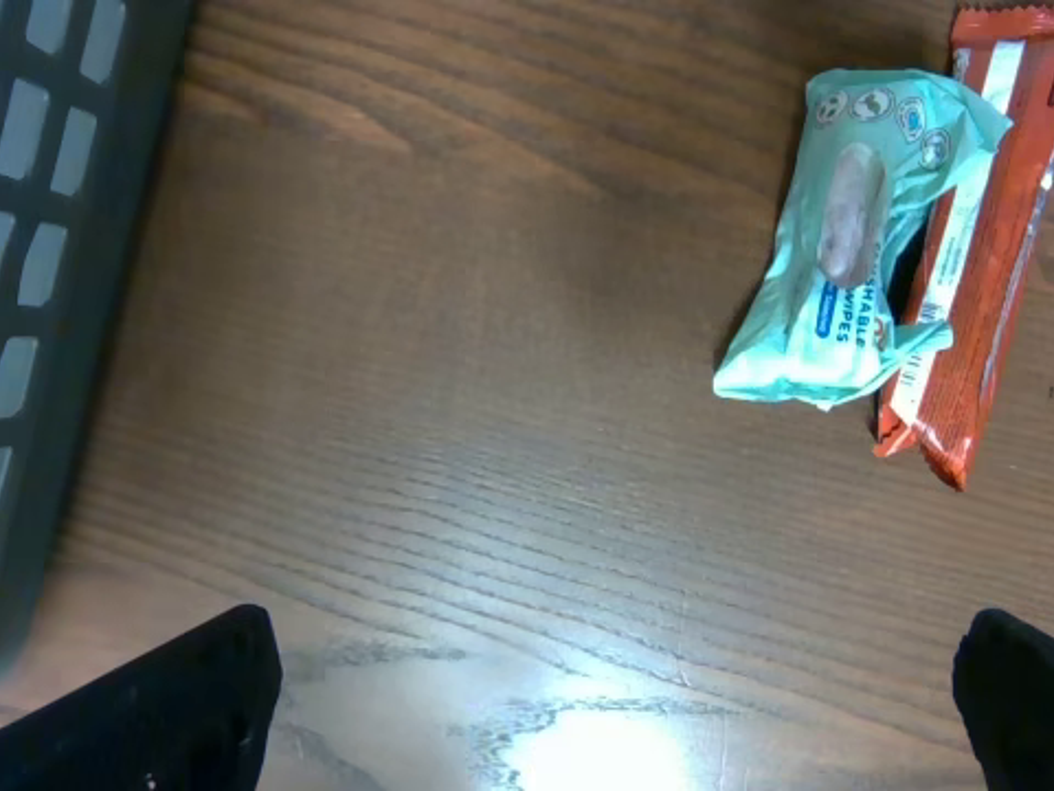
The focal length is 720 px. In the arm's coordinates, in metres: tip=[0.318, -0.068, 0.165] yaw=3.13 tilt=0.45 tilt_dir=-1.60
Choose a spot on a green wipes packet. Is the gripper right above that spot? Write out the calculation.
Green wipes packet: pixel (901, 132)
Spot straight below the gripper: (603, 481)
Error right in the image ≈ 0.093 m
Error up in the image ≈ 0.116 m
Image right, in the arm's axes = (cos(yaw), sin(yaw)) = (cos(3.13), sin(3.13)) = (-1.000, 0.012)
Image up, in the arm's axes = (-sin(yaw), cos(yaw)) = (-0.012, -1.000)
Move = error right * image right + error up * image up = 0.093 * (-1.000, 0.012) + 0.116 * (-0.012, -1.000) = (-0.094, -0.115) m
Target = tip + move = (0.318, -0.068) + (-0.094, -0.115) = (0.224, -0.183) m
Length of the move = sqrt((-0.094)^2 + (-0.115)^2) = 0.149 m
Lined up (within 0.02 m)? 0.149 >= 0.02, so no
